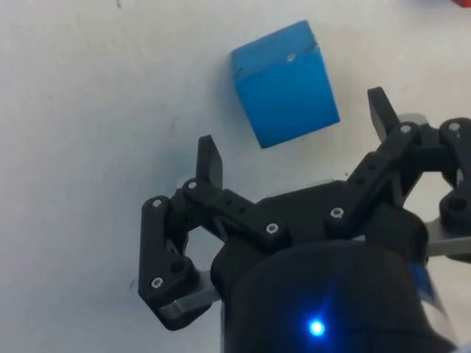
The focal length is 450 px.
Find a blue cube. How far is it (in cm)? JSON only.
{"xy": [282, 84], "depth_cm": 24.5}
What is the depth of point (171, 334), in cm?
46.8
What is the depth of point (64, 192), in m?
0.353
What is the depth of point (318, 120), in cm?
25.7
